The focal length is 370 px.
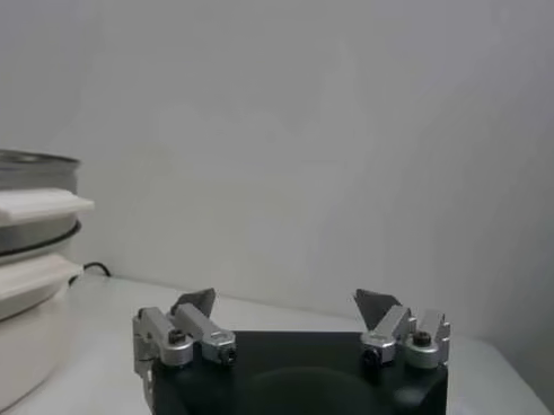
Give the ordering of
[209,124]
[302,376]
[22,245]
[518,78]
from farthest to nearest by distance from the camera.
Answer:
[209,124]
[518,78]
[22,245]
[302,376]

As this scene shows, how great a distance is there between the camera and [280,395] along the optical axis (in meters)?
0.125

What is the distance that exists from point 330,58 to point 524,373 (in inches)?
22.18

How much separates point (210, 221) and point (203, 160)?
4.03 inches

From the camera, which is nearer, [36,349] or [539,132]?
[36,349]

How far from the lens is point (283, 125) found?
0.575 m

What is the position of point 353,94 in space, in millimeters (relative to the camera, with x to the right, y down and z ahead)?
(114, -168, 549)

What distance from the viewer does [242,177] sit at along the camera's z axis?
0.601 metres

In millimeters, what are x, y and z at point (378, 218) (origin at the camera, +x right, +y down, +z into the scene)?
(155, 16, 566)

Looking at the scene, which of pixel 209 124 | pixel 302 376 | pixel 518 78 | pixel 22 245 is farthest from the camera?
pixel 209 124

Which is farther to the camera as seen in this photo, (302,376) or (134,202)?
(134,202)

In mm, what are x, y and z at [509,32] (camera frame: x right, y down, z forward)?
(314, -237, 502)

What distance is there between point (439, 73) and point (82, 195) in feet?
2.038

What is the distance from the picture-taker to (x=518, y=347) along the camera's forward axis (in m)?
0.561

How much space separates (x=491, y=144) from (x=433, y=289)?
8.92 inches

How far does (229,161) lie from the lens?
0.605 meters

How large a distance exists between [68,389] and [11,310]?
117 mm

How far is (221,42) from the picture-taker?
0.585 m

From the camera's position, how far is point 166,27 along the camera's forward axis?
606mm

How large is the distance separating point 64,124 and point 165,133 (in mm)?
200

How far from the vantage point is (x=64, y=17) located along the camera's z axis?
0.642 metres

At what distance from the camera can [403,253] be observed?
56.7cm
